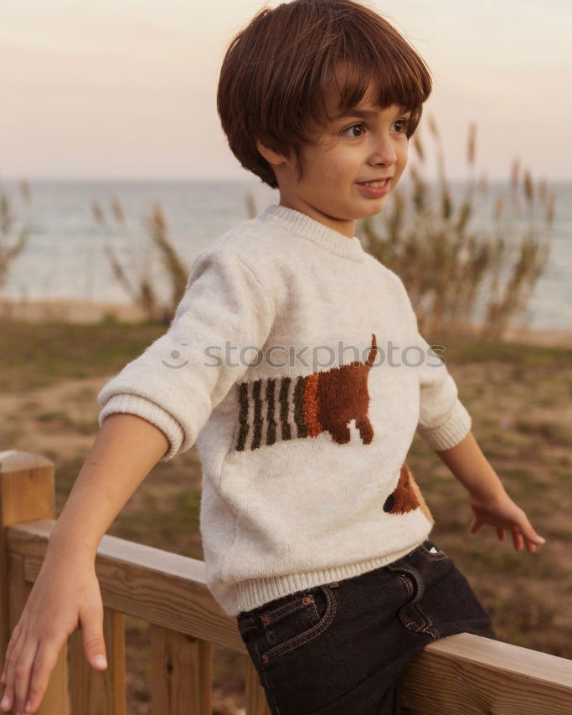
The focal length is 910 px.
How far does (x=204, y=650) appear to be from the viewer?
4.39ft

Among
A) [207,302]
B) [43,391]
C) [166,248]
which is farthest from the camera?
[166,248]

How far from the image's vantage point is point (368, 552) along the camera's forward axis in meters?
1.14

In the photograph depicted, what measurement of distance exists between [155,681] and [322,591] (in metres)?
0.42

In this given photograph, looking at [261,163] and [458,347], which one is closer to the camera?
[261,163]

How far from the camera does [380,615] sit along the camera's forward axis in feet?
3.71

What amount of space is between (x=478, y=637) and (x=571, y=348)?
6544mm

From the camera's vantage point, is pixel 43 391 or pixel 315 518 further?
pixel 43 391

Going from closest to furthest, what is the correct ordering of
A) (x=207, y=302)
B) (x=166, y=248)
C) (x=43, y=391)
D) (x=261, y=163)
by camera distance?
1. (x=207, y=302)
2. (x=261, y=163)
3. (x=43, y=391)
4. (x=166, y=248)

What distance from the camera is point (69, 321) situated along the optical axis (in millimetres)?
9090

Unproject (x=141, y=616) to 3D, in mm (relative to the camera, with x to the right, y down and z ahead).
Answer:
(-220, 394, 1380)

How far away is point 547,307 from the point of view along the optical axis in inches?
753

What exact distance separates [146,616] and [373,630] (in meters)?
0.41

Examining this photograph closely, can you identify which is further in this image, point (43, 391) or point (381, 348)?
point (43, 391)

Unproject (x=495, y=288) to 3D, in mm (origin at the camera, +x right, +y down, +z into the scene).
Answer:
(1699, -561, 7317)

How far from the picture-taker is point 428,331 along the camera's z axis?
7.36 meters

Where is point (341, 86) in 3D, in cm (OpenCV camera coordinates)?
(7, -35, 115)

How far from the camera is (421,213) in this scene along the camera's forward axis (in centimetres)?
699

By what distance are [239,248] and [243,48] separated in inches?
11.3

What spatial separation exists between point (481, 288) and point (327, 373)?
249 inches

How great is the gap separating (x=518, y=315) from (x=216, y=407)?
6863 mm

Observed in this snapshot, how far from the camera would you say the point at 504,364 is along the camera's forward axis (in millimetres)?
6541

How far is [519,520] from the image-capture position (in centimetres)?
147
